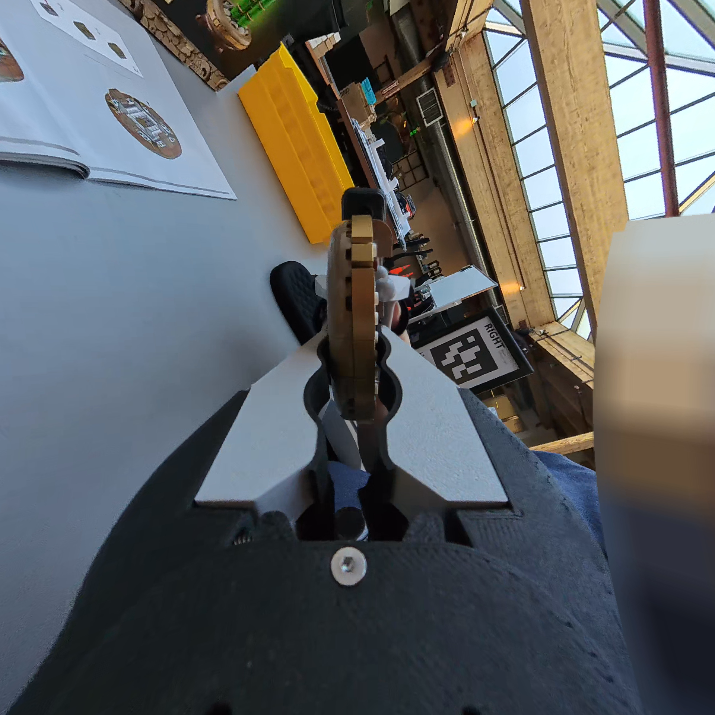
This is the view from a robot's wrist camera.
Prompt: I'm wondering how far the grey table at (116,309) is from the yellow bin at (294,147). Tell me briefly.
Response: Roughly 18.6 inches.

Prompt: For the grey table at (116,309) and the open instruction booklet at (116,116), which is farther from the camera? Tell me briefly.
Response: The open instruction booklet.

Prompt: Is the separation between the spot at pixel (353,142) and the camera under 100 inches? Reply YES or NO.
Response: YES

Prompt: Estimate the distance that separates the spot at pixel (578,535) and the open instruction booklet at (116,116). Tell me briefly.
Response: Straight line: 14.3 inches.

Prompt: distance camera the yellow bin at (294,147)
Tell me briefly.
Response: About 20.3 inches.

Prompt: What is the depth value of the spot at pixel (424,320)? Tell me briefly.
Response: 130.8 inches from the camera.

Prompt: What distance separates the spot at pixel (48,461) from the camera? Tell me briefly.
Response: Roughly 5.1 inches from the viewpoint.

